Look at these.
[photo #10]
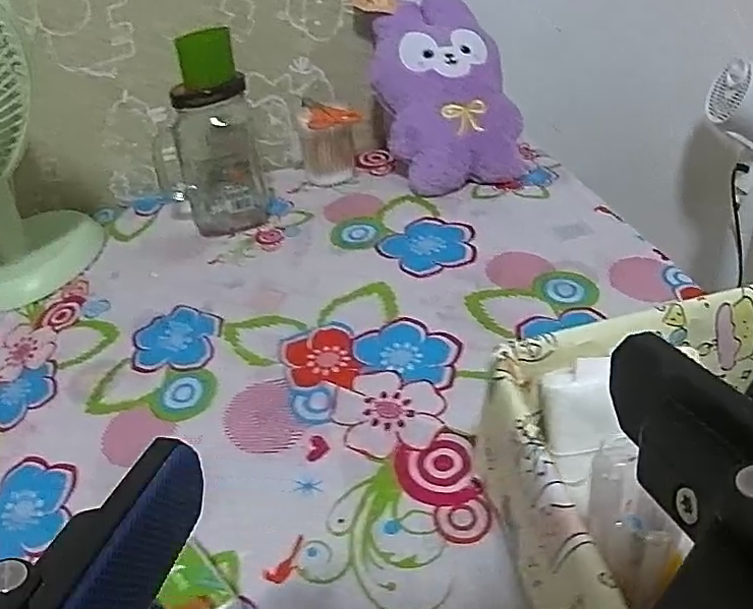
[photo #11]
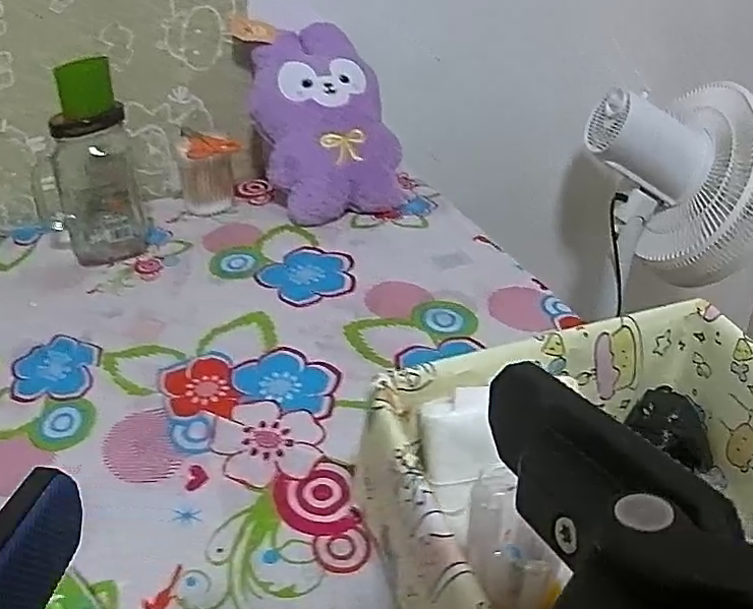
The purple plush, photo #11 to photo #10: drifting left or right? Right
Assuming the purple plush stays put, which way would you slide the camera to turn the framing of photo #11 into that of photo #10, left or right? Left
